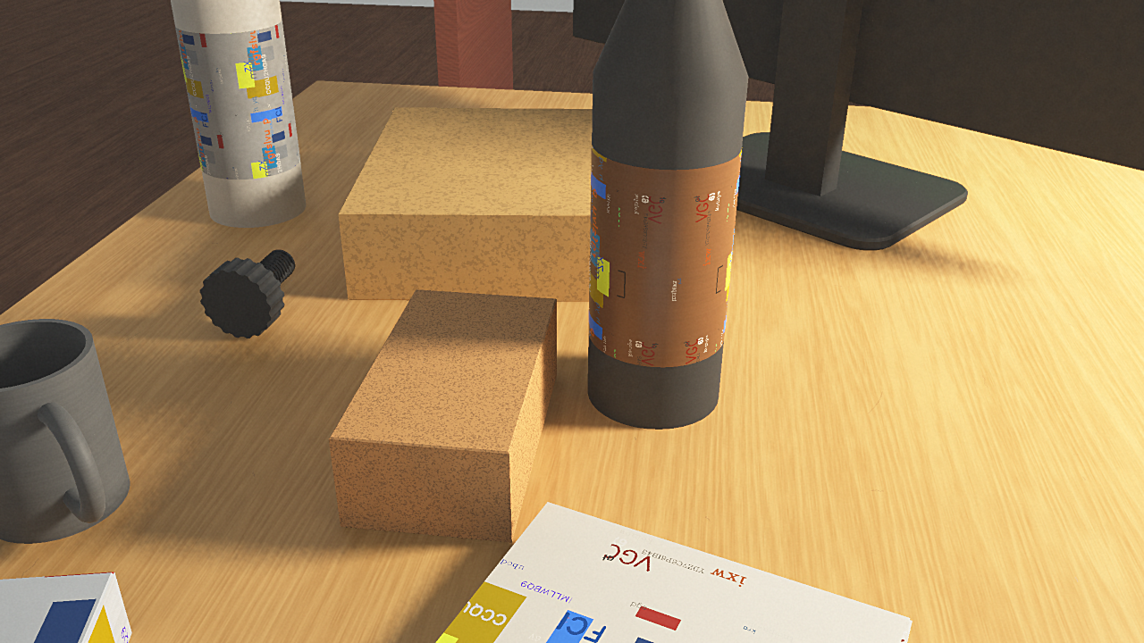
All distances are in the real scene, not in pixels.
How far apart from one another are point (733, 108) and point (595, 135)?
6.9 centimetres

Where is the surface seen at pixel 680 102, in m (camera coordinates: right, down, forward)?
(0.050, -0.101, 0.459)

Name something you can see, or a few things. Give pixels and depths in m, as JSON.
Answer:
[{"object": "box", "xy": [472, 205], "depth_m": 0.659}, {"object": "bolt", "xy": [247, 293], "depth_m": 0.614}]

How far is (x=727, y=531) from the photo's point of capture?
475 millimetres

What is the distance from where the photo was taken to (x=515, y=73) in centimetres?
389.1

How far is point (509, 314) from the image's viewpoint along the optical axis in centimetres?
55.2

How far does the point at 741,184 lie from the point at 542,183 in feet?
0.731

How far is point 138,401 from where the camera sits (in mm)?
569

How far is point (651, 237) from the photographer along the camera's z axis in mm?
493

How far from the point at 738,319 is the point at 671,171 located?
8.09 inches

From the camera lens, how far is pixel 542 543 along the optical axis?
0.437 metres

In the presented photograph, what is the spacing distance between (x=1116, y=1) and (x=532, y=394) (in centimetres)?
46.7

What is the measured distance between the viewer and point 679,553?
1.417 feet

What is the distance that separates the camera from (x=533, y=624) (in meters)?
0.395

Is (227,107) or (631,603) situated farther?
(227,107)

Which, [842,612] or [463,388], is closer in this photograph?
[842,612]

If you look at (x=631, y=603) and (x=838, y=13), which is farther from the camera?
(x=838, y=13)

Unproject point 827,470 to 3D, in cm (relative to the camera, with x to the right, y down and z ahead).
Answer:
(13.2, 7.7, 51.7)
